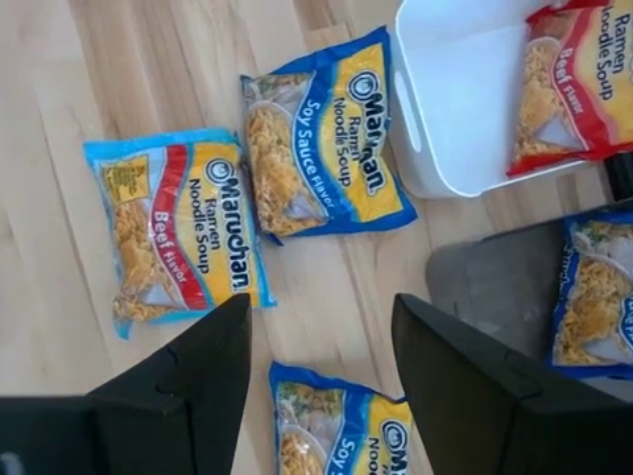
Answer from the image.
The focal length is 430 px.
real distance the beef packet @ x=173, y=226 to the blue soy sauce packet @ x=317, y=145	11.7 centimetres
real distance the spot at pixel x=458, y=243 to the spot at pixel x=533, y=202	7.8 centimetres
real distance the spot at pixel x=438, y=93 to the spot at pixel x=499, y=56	6.5 centimetres
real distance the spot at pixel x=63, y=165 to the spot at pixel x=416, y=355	32.6 centimetres
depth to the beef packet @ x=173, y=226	29.4 centimetres
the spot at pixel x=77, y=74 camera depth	32.2 centimetres
